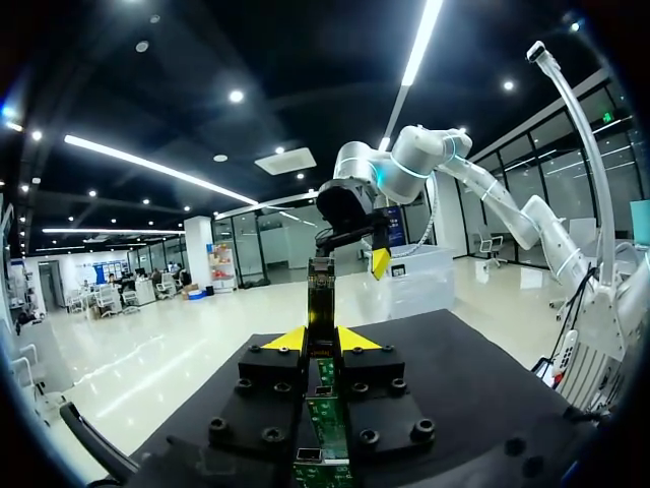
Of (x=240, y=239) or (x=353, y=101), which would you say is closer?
(x=353, y=101)

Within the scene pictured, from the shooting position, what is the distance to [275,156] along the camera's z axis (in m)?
3.358

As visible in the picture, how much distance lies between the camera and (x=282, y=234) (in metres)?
5.600

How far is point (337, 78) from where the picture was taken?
6.006 ft

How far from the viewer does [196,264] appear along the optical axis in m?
5.431

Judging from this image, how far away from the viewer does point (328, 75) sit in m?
1.767

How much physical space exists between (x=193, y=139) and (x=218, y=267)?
4.289m

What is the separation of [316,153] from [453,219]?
3999mm

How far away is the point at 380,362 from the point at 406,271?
238.4cm

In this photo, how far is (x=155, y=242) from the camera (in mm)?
5377

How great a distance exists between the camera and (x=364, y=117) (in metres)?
2.657

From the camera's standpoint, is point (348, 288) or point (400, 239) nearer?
point (348, 288)

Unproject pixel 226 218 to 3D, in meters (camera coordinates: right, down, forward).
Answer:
(-2.929, -0.856, 5.749)

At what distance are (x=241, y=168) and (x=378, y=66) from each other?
9.713 feet

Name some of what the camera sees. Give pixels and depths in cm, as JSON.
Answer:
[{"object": "slim dark metal optical module", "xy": [321, 291], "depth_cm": 11.5}]

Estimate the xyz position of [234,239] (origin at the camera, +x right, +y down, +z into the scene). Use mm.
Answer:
(-2633, -224, 5668)

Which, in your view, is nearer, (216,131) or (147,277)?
(216,131)

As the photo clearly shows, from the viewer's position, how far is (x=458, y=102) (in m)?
2.110
